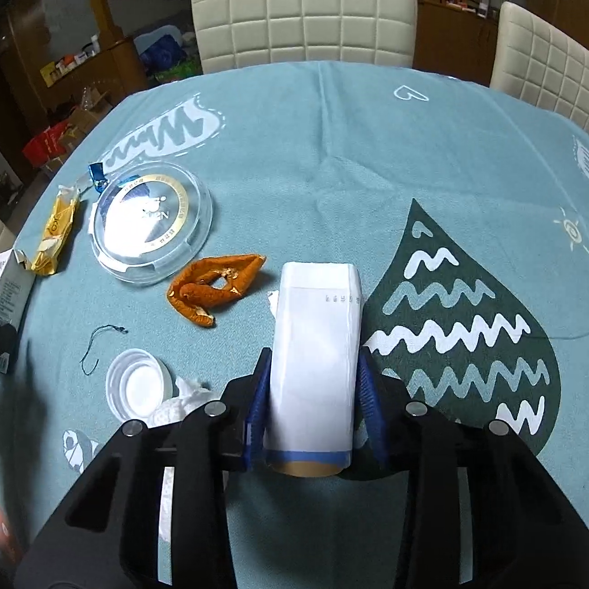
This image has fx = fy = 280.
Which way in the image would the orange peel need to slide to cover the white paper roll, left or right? right
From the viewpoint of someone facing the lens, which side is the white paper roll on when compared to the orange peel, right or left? left
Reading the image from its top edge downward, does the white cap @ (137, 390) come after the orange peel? yes
